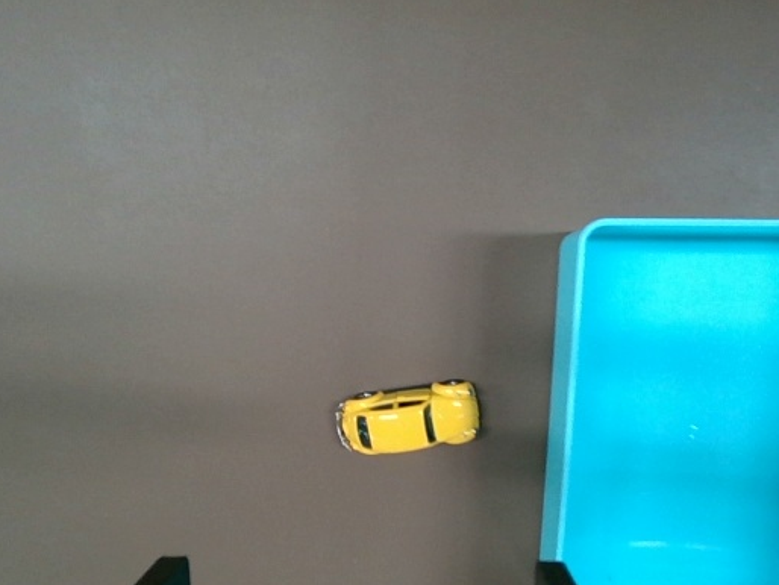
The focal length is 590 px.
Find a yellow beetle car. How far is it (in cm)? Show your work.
Location: (419, 417)
Edge pixels: (336, 428), (478, 409)
Apparent span = √((478 - 336)² + (428 - 409)²) = 143 px
Actual span ≈ 11.1 cm
Distance = focal length × actual span / apparent span = 590 × 11.1 / 143 = 45.8 cm
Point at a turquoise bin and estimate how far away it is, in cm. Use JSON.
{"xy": [717, 482], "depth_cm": 46.5}
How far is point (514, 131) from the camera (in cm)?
41.4
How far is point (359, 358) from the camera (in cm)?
46.0
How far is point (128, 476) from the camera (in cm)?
49.2
